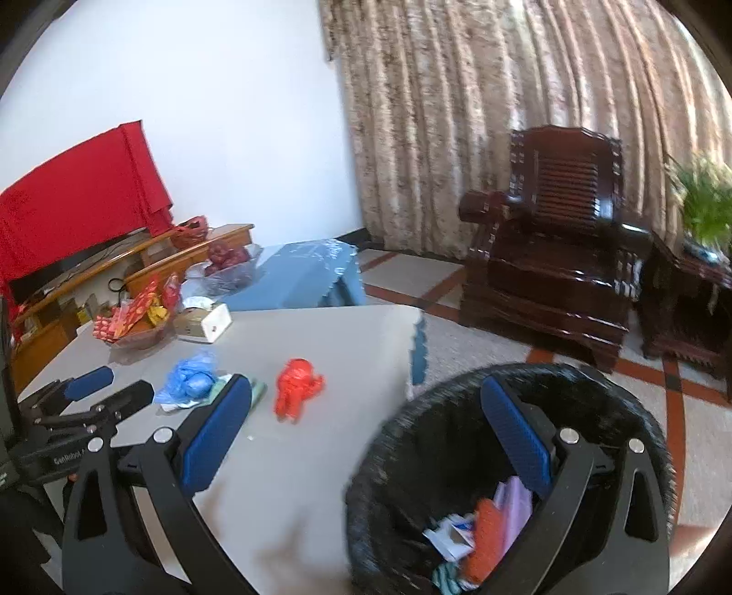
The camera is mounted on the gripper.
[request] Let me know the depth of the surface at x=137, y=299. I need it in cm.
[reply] 52.8 cm
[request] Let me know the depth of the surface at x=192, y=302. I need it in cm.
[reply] 53.5 cm
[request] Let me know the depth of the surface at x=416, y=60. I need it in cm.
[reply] 149.5 cm
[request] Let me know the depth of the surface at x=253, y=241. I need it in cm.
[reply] 195.2 cm
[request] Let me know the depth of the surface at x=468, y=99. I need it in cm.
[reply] 140.6 cm
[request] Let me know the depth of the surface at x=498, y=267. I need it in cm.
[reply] 106.1 cm
